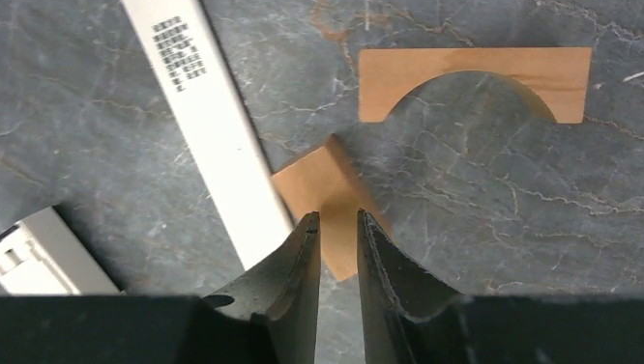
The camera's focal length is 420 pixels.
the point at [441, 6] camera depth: 0.154m
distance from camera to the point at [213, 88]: 0.171m
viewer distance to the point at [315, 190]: 0.155m
